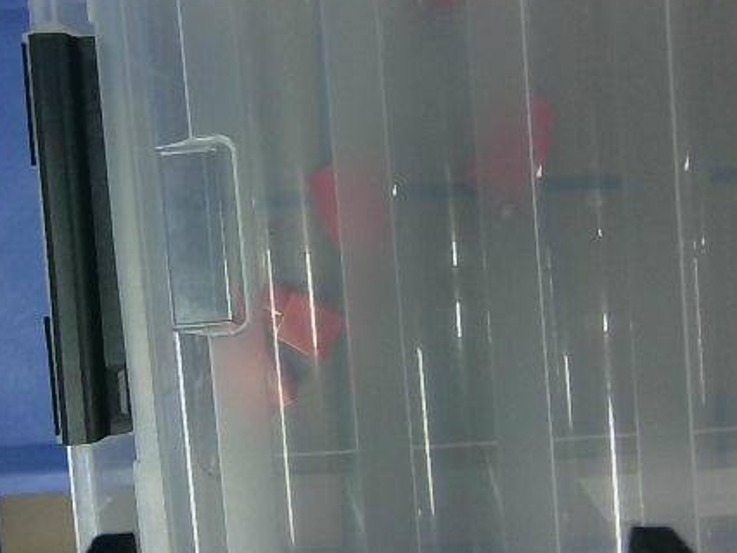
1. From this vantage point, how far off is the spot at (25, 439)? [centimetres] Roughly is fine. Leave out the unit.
51
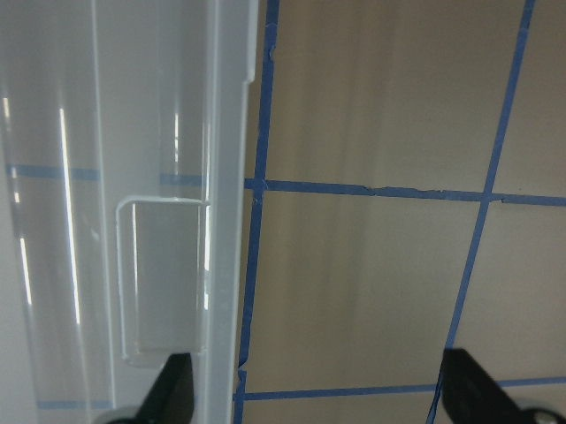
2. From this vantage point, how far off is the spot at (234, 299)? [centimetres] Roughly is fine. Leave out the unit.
20
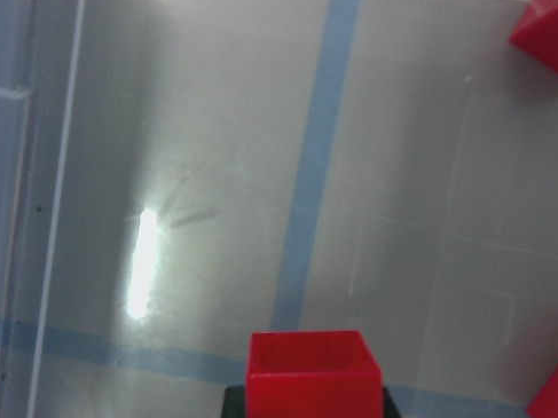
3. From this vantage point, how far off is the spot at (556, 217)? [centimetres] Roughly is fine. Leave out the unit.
18
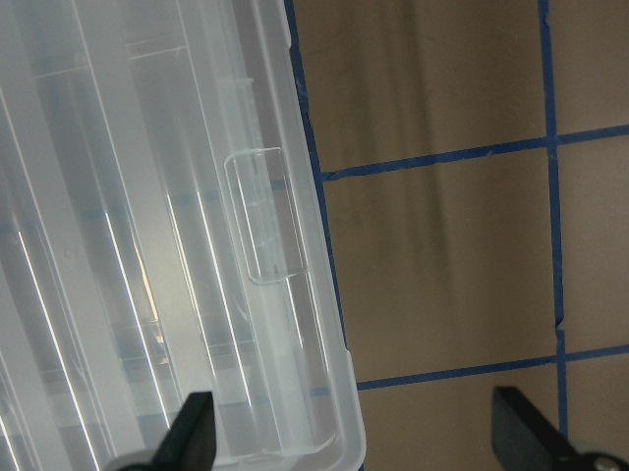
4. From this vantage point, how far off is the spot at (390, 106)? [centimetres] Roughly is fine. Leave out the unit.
45
